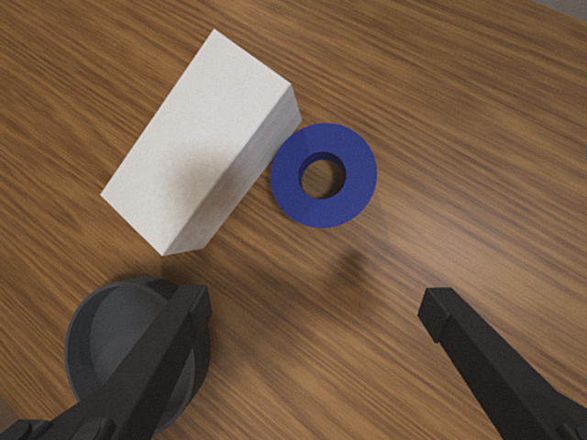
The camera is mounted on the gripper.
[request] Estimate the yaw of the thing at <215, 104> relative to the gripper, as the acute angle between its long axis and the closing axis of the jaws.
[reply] 51°
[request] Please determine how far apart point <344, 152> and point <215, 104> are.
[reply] 3.3 inches
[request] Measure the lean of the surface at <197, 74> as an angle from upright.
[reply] 90°
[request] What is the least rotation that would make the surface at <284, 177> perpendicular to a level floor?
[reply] 90°
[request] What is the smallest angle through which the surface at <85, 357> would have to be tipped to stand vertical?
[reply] 3°
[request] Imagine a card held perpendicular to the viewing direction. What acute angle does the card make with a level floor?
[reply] 10°
